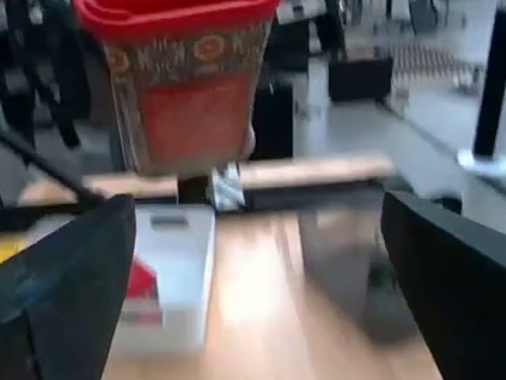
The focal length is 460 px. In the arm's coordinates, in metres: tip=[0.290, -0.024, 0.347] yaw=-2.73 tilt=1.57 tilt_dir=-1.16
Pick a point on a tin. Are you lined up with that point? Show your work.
Tin: at (174, 17)
Where the gripper would land if lowered straight down: (258, 213)
Gap right in the picture ≈ -0.016 m
Gap up in the picture ≈ -0.002 m
Picture right, in the arm's axes = (cos(yaw), sin(yaw)) = (cos(-2.73), sin(-2.73)) = (-0.916, -0.400)
Picture up, in the arm's axes = (-sin(yaw), cos(yaw)) = (0.400, -0.916)
Move = gap right × picture right + gap up × picture up = -0.016 × (-0.916, -0.400) + (-0.002) × (0.400, -0.916) = (0.014, 0.008) m
Goal = tip + move = (0.290, -0.024) + (0.014, 0.008) = (0.304, -0.016) m
Distance to move = √(0.014² + 0.008²) = 0.016 m
Lined up (within 0.02 m)? 0.016 < 0.02, so yes
